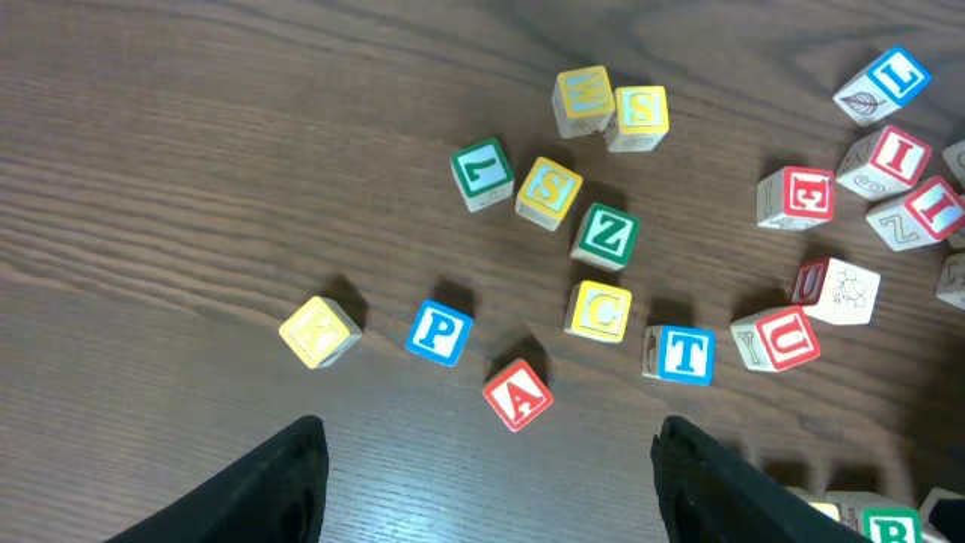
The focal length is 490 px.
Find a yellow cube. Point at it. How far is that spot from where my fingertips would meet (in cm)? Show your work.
Where the fingertips would meet: at (481, 445), depth ≈ 9.5 cm
Yellow cube: at (597, 314), depth ≈ 27.8 cm
Forward = object depth − fingertip depth = 27.8 − 9.5 = 18.3 cm
Right of the fingertips ≈ 6.4 cm
Down from the fingertips ≈ -1.0 cm
Total distance = √(forward² + right² + down²) = √(18.3² + 6.4² + (-1.0)²) = 19.4 cm
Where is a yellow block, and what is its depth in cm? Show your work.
Position in the image: (584, 83)
Edge pixels: (562, 97), (609, 88)
Size in pixels = √((609 − 562)² + (97 − 88)²) = 48 px
Actual size ≈ 2.9 cm
Distance = focal length × actual size / size in pixels = 490 × 2.9 / 48 = 29.6 cm
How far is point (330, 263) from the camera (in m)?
0.313
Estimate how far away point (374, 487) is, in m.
0.293
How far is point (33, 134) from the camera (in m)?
0.326
